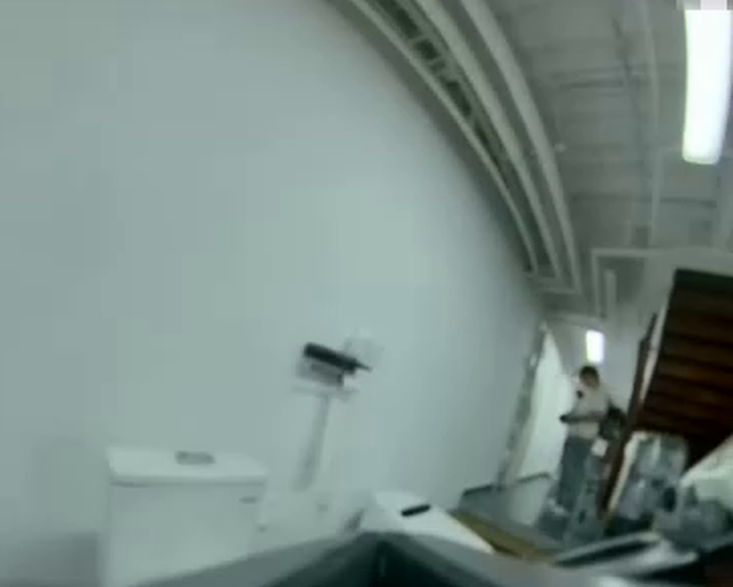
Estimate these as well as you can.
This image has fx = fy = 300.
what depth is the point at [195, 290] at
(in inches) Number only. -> 33.6
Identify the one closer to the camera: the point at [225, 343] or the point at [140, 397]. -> point at [140, 397]
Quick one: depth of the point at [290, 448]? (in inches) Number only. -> 40.5
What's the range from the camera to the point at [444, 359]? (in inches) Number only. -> 68.1
